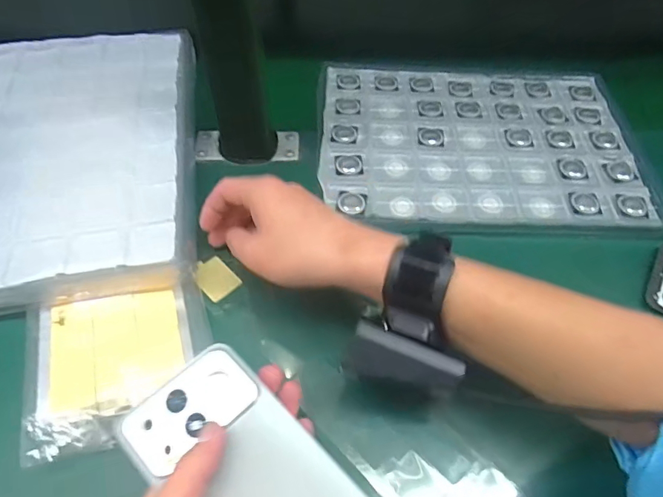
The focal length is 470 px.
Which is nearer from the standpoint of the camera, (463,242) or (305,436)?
(305,436)

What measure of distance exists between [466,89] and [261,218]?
1.054 ft

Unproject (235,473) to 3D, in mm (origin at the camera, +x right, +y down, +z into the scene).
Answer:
(-49, 114, 237)

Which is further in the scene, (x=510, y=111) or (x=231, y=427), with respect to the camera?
(x=510, y=111)

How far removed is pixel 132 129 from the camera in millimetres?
422

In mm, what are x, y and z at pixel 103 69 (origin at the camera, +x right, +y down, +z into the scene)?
(-231, -182, 476)

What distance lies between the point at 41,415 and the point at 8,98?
0.318 meters

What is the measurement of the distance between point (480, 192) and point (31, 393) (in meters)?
0.382

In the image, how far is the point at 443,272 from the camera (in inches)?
10.18

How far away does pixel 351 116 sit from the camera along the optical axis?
480 mm

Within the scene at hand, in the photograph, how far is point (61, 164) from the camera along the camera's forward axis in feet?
1.316

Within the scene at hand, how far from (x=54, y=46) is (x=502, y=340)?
1.728ft

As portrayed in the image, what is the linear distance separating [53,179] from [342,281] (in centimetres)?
27.1

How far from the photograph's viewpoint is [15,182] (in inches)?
15.38

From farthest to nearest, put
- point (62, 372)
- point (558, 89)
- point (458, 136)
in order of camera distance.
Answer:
point (558, 89)
point (458, 136)
point (62, 372)

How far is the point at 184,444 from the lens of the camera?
247 mm

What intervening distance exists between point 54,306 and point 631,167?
1.689 ft

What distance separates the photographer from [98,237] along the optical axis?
1.176ft

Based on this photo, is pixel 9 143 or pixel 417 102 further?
pixel 417 102

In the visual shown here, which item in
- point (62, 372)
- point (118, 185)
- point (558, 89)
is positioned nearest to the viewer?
point (62, 372)

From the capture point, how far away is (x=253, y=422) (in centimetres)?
25.5

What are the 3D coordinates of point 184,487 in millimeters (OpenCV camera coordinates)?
(-67, 109, 214)

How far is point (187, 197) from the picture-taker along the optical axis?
397mm
